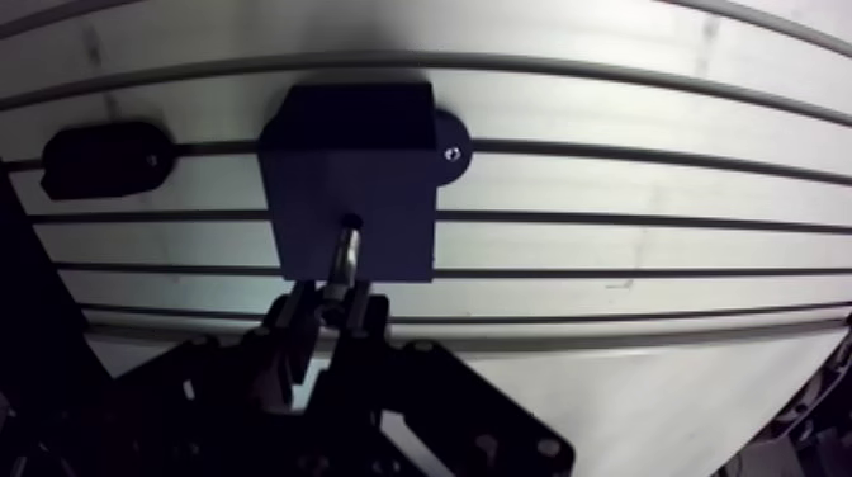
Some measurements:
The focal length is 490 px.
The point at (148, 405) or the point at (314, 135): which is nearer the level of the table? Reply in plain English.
The point at (314, 135) is lower.
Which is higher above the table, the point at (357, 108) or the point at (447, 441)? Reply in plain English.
It's the point at (447, 441).
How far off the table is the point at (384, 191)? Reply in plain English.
Its height is 7.0 centimetres.
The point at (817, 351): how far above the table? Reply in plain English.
Its height is 1.5 centimetres.
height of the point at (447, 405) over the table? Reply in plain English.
It's 18.1 centimetres up.
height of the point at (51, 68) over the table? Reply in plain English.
Its height is 0.0 centimetres.
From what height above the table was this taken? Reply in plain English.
It's 23.8 centimetres up.
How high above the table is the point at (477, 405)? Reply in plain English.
It's 18.3 centimetres up.
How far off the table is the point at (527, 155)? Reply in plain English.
It's 0.0 centimetres up.
